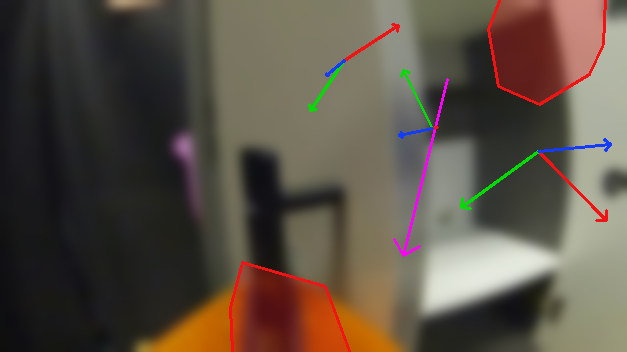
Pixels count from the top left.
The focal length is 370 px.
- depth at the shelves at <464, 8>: 255 mm
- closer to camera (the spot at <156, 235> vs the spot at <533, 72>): the spot at <533, 72>
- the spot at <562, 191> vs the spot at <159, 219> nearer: the spot at <562, 191>
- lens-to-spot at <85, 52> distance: 419 mm
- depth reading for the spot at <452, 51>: 386 mm
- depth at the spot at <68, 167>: 450 mm
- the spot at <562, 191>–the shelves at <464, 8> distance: 202 mm
